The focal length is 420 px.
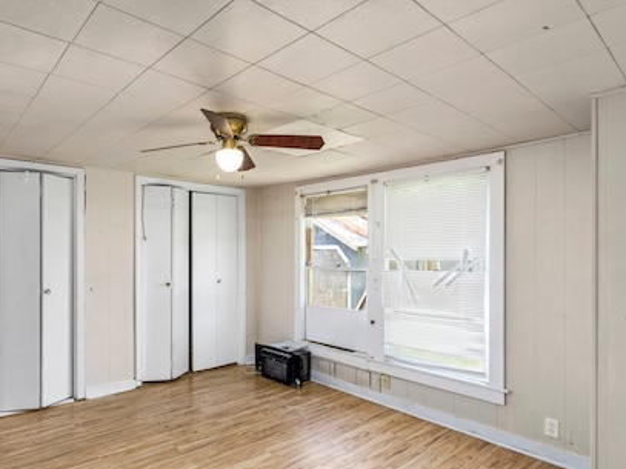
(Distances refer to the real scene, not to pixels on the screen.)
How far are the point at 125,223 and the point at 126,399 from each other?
6.05ft

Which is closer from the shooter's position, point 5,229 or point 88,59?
point 88,59

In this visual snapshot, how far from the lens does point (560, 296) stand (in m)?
3.42

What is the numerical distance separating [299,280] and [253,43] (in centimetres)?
367

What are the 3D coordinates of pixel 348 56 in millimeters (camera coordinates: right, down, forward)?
(134, -777, 1924)

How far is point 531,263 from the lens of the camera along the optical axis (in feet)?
11.7

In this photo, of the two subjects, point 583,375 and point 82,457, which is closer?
point 82,457

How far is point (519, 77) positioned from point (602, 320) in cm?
138

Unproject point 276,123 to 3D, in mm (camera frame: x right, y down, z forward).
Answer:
(-265, -723, 2783)

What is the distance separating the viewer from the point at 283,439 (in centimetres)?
335

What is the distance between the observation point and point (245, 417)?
372 centimetres

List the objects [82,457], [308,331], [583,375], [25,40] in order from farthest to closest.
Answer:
[308,331]
[583,375]
[82,457]
[25,40]

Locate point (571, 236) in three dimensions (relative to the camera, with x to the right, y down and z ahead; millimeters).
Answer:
(1821, 22, 3390)

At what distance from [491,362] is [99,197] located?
3953mm

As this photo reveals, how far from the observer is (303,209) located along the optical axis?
523 centimetres

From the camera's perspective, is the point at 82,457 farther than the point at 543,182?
No

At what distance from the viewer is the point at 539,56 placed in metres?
2.05

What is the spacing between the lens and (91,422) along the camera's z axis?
3.37 m

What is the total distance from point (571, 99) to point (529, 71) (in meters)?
0.58

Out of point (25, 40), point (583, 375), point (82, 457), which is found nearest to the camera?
point (25, 40)

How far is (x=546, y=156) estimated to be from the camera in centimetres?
350

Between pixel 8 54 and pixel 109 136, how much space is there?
1.32 meters

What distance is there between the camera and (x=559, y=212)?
3447 millimetres
